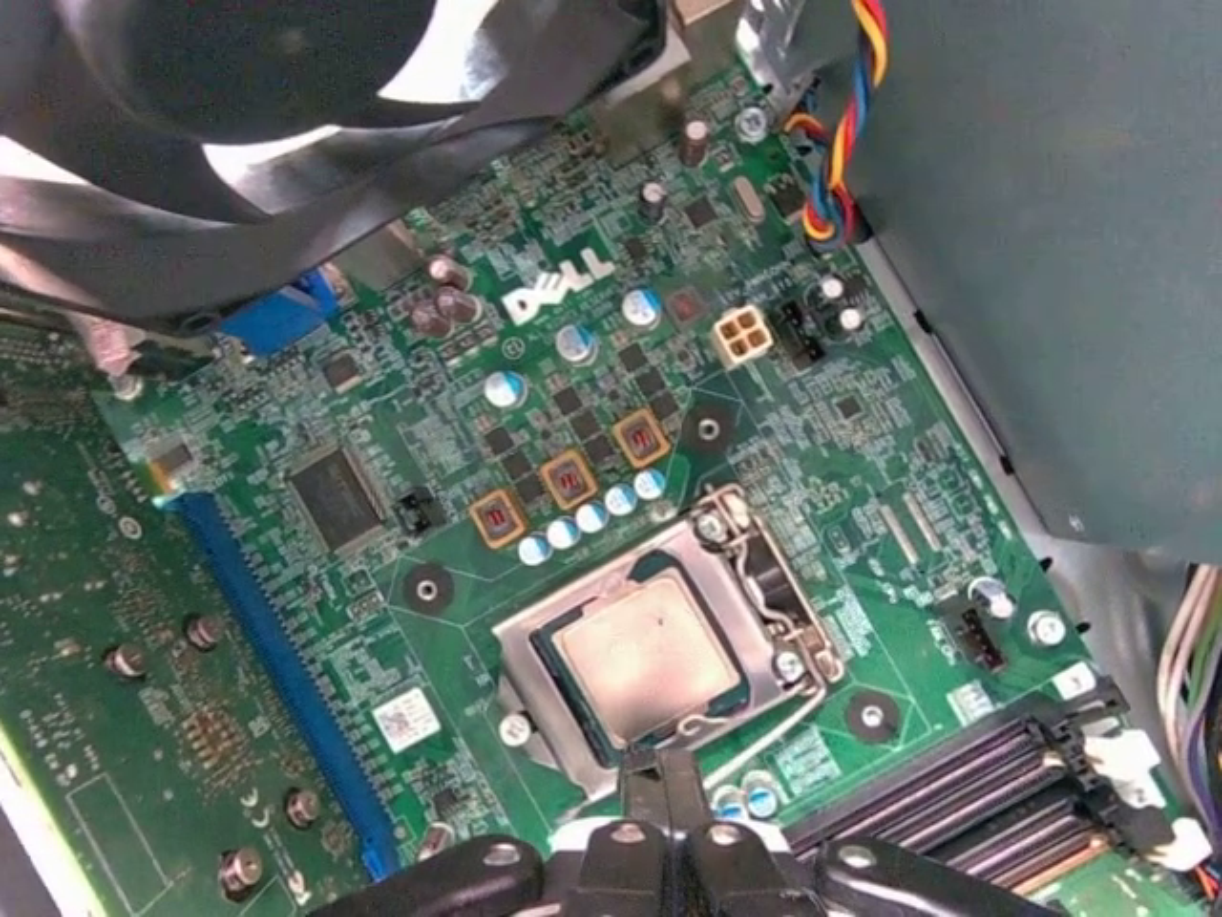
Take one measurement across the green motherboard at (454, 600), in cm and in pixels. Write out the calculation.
Physical size ≈ 18.1 cm
Opposite edges: (51, 813), (917, 358)
Apparent size = sqrt((917 - 51)^2 + (813 - 358)^2) = 978 px
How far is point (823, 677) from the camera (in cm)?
17.0
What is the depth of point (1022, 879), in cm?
16.1
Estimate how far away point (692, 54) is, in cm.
15.9
